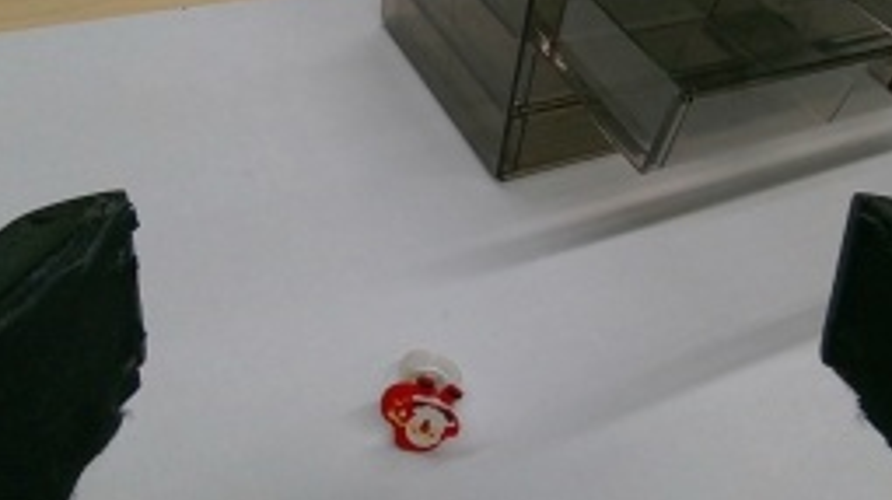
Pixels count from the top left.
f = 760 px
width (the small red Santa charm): 2.2 cm
